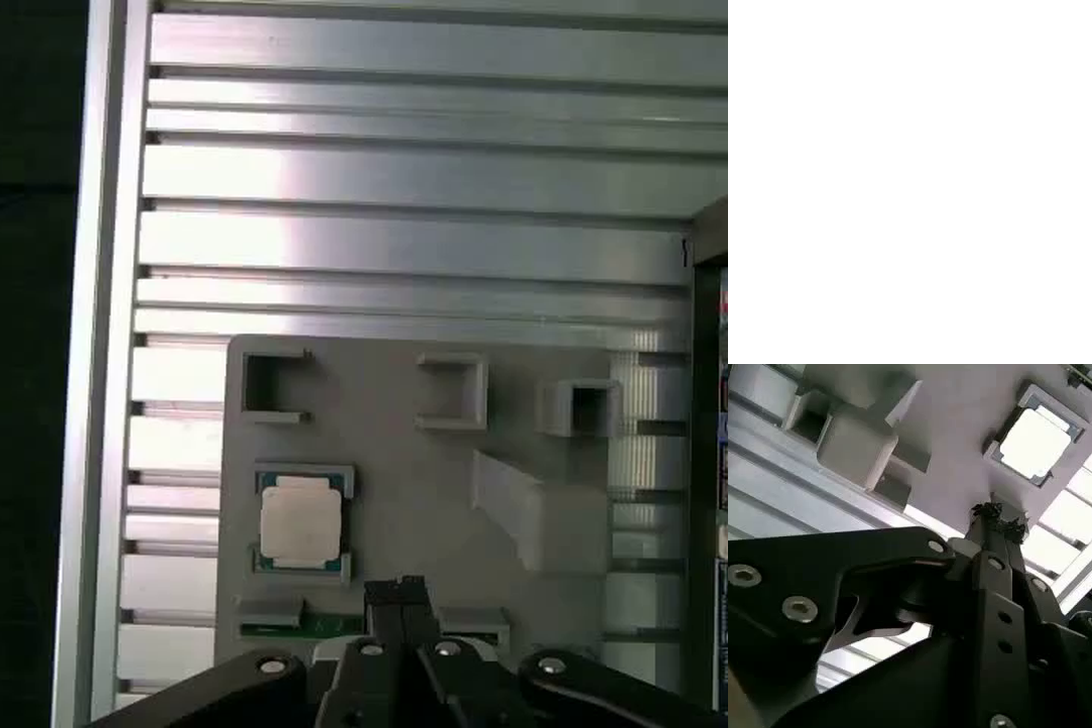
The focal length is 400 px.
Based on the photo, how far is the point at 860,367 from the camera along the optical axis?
0.991ft

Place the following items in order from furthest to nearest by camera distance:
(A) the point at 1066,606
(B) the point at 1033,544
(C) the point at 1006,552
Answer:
(A) the point at 1066,606
(B) the point at 1033,544
(C) the point at 1006,552

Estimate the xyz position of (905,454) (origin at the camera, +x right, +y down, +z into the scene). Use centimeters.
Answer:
(-0.2, -6.9, 30.6)

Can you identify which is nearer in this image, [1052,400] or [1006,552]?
[1006,552]

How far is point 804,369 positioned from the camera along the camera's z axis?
314 millimetres

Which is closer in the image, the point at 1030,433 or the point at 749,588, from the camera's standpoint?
the point at 749,588

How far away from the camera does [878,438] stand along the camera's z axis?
0.183 meters

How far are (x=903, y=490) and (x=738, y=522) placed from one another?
0.165 meters

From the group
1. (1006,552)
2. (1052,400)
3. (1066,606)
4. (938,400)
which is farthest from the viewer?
(1066,606)

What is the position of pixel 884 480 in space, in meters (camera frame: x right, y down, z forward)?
(-0.019, -0.052, 0.329)

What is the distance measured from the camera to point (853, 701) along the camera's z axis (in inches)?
2.56

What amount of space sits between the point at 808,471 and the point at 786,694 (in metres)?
0.305

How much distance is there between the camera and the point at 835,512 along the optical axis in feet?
1.225

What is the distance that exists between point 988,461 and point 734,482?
221 mm

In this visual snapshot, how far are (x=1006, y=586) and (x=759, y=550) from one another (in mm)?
63

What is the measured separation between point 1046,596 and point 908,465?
0.631 ft

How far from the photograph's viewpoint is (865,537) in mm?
106

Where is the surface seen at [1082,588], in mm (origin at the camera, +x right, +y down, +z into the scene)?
(170, 42, 377)

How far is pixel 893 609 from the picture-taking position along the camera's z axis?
111 mm

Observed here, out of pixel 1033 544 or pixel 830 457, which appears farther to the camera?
pixel 1033 544

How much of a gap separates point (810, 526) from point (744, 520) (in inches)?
2.36

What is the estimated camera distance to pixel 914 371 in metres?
0.297

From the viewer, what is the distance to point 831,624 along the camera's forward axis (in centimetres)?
7.7
